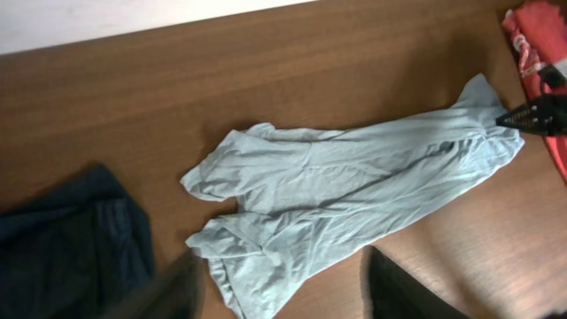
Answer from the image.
**Question:** What side-to-side motion aligns the claw with the navy garment located at (77, 252) (mm)? Number only. Positive means right.
**Answer:** -269

**Question:** In the approach direction, what's the distance between the fingertips and the navy garment located at (77, 252) (mm)? Number only.
**Answer:** 207

